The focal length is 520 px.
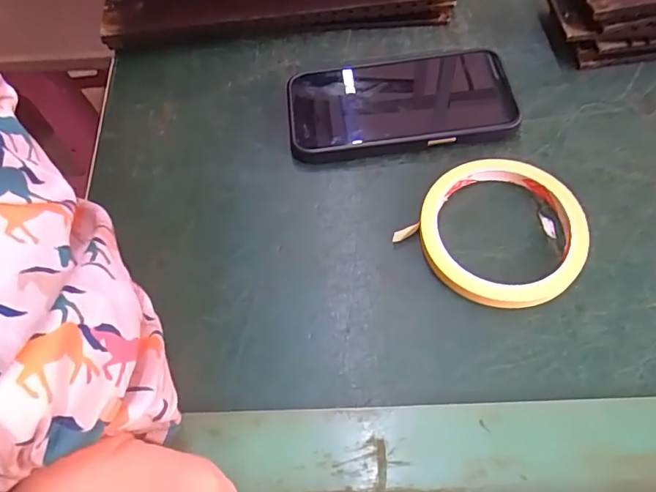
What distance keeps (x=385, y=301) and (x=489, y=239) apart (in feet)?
0.246

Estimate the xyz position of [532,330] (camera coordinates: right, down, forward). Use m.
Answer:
(0.111, 0.046, 0.282)

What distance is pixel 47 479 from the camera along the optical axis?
0.196 metres

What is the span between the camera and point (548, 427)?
25.2cm

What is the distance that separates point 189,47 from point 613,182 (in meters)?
0.318

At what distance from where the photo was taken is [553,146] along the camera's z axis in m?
0.346

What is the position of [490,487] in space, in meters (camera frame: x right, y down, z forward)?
(0.075, 0.112, 0.240)

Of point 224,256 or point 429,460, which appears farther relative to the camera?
point 224,256

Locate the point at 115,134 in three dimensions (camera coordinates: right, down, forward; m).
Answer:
(-0.150, -0.079, 0.368)

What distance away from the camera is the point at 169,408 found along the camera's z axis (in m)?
0.235

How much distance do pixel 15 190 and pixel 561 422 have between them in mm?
288

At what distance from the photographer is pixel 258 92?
14.85 inches

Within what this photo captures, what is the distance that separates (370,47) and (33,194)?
0.854 ft

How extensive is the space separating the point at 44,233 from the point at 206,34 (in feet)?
0.731

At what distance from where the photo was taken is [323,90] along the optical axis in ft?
1.201

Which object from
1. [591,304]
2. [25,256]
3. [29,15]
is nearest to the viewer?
[25,256]

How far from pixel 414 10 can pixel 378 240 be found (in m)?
0.199

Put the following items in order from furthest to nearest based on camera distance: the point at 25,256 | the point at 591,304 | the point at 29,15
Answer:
the point at 29,15 → the point at 591,304 → the point at 25,256

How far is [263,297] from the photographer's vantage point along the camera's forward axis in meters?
0.301

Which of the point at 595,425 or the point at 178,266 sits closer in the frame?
the point at 595,425

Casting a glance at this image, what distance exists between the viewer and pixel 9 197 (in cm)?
24.9

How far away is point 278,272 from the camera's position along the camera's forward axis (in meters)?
0.308

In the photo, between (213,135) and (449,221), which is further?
(213,135)
